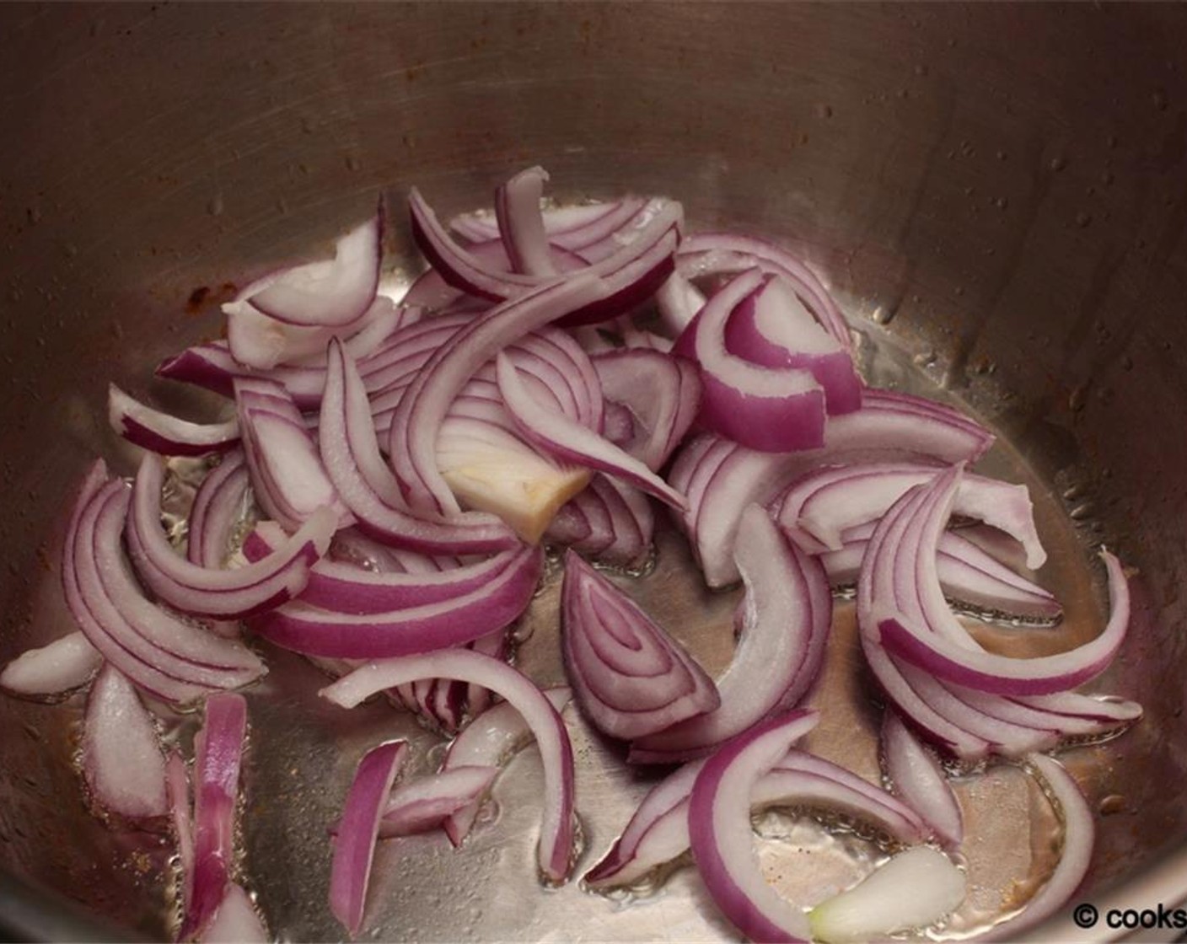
1. What is the depth value of the curved onion slice seen at (770, 789) in mm?
311 mm
